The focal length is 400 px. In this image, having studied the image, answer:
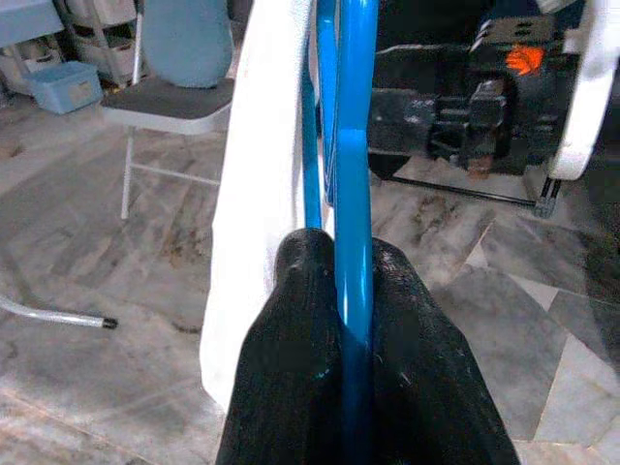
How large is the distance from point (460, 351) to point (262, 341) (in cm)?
3.1

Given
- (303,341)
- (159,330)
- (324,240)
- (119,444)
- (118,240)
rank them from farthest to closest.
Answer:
(118,240), (159,330), (119,444), (324,240), (303,341)

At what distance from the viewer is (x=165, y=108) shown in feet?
3.35

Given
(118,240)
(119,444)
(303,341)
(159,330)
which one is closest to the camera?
(303,341)

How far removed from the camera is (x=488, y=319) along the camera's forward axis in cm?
103.0

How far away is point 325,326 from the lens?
62mm

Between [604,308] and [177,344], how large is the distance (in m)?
1.10

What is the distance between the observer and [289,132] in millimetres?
135

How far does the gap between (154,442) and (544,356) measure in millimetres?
891

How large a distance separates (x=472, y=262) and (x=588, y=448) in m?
0.53

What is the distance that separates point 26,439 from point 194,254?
0.55 m

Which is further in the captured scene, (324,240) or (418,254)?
(418,254)

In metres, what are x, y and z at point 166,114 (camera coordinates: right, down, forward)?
(-0.372, -0.292, 0.990)

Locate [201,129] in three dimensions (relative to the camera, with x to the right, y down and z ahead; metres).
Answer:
(-0.280, -0.254, 0.986)

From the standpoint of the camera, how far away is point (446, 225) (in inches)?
51.58

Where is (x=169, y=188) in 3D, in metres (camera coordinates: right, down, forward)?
(-0.507, -0.148, 1.378)

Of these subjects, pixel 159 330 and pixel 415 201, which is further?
pixel 415 201

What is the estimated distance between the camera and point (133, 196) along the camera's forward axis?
1.34 meters

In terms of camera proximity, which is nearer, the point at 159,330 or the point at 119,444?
the point at 119,444

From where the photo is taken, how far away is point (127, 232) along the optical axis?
120.9 centimetres

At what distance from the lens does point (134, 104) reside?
3.423 ft

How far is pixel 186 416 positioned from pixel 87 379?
0.817 feet

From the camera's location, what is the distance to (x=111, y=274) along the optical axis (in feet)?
3.55
